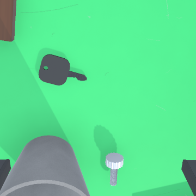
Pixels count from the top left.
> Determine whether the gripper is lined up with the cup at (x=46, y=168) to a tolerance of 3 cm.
no
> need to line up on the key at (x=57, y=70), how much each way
left: 3.6 cm, up: 0.5 cm
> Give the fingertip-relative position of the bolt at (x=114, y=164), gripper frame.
right: 1.8 cm, down: 9.2 cm, forward: 11.8 cm
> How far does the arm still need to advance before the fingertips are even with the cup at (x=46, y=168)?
6.1 cm
